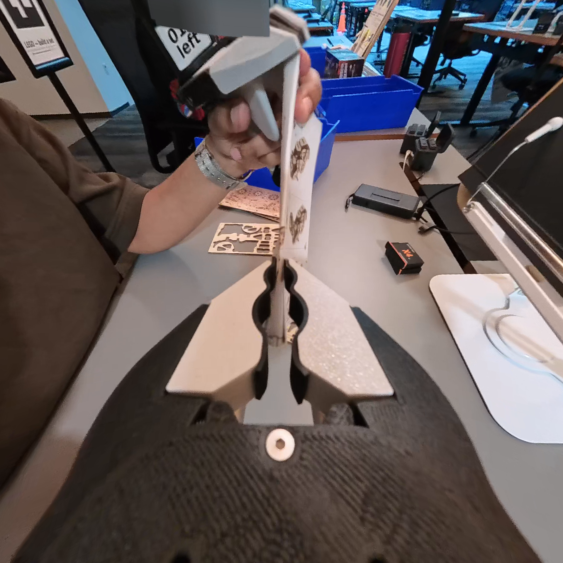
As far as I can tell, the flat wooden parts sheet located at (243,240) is 46 cm from the camera.
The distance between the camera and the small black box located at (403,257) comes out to 38 cm.
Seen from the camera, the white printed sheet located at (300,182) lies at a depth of 16 cm.
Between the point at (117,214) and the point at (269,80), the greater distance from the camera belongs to the point at (117,214).
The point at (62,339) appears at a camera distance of 29 cm.
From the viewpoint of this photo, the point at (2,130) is 26 cm away.
